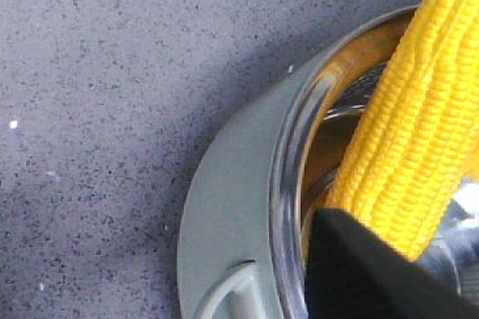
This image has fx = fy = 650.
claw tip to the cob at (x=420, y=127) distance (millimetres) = 197
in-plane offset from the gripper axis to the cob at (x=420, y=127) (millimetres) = 118 right, then 43 down
